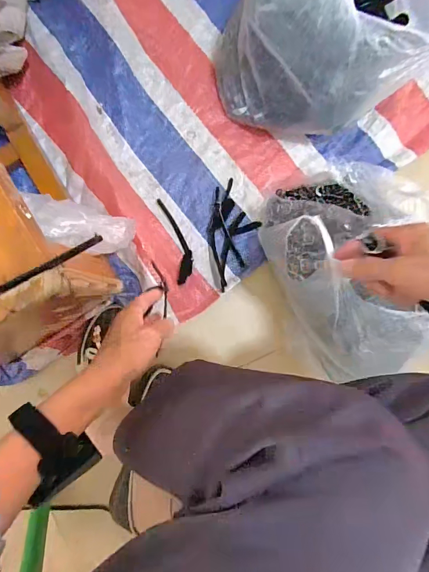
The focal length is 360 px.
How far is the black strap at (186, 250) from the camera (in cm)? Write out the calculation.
Endpoints: (160, 198), (182, 285)
Actual size ≈ 14.3 cm
Size in the image = √((182 − 160)² + (285 − 198)²) = 90 px
Depth = focal length × actual size / size in the image = 360 × 14.3 / 90 = 57.2 cm
